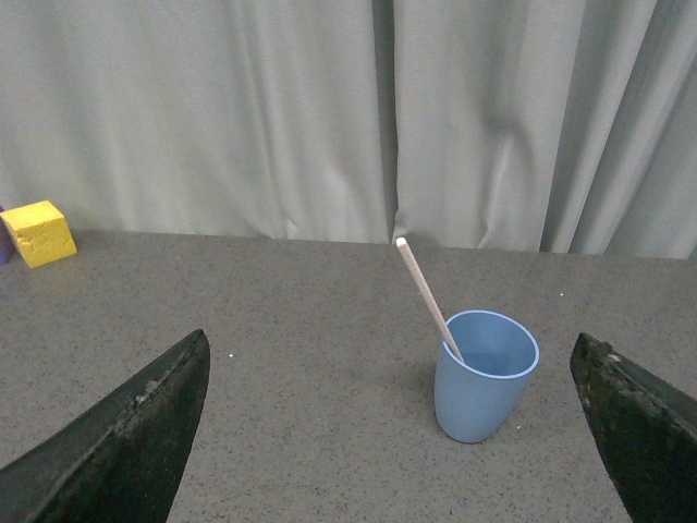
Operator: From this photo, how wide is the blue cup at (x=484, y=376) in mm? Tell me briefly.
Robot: Maybe 71 millimeters.
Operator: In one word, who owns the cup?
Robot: Unknown
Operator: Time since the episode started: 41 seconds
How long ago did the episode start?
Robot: 41 seconds ago
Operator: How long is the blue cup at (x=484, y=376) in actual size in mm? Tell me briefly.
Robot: About 119 millimeters.
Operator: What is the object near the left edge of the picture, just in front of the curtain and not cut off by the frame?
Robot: It is a yellow block.
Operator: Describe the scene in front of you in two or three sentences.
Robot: A blue cup with a thin wooden stick leaning in it stands on a speckled grey-brown surface. A yellow block sits at the far left, next to a partly visible purple object. Pale grey curtains hang behind, and my two dark gripper fingers show at the lower left and right.
